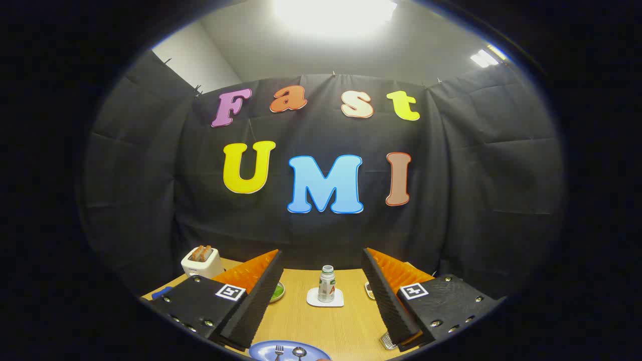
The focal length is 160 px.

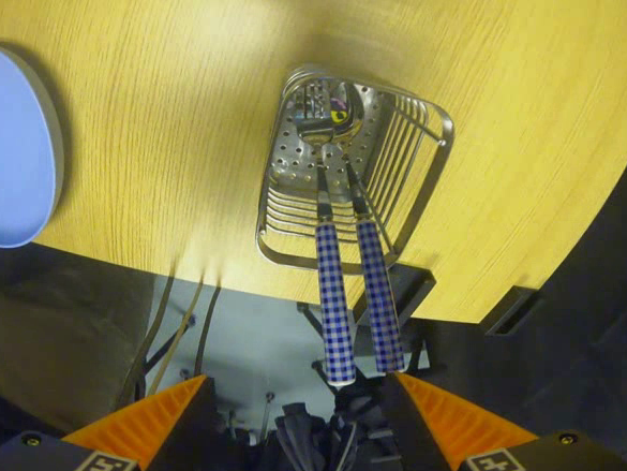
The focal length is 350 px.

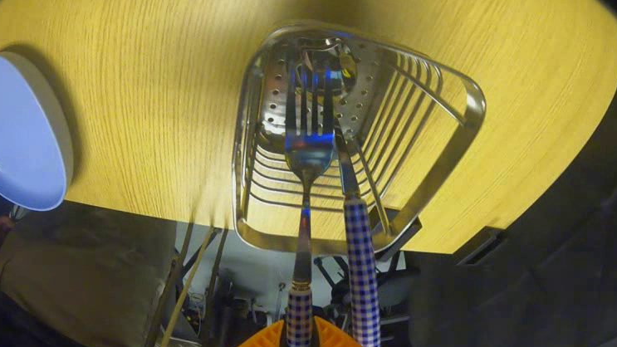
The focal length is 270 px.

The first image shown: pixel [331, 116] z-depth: 75.6 centimeters
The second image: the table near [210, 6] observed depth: 18.0 centimeters
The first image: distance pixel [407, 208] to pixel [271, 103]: 95.8 centimeters
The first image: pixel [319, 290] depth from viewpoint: 47.0 centimeters
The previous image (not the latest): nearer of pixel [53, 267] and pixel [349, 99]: Pixel [349, 99]
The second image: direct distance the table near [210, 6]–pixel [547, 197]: 35.1 centimeters
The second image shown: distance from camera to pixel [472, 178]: 28.2 centimeters
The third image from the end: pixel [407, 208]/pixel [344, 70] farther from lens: Pixel [344, 70]
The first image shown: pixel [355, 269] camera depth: 74.6 centimeters
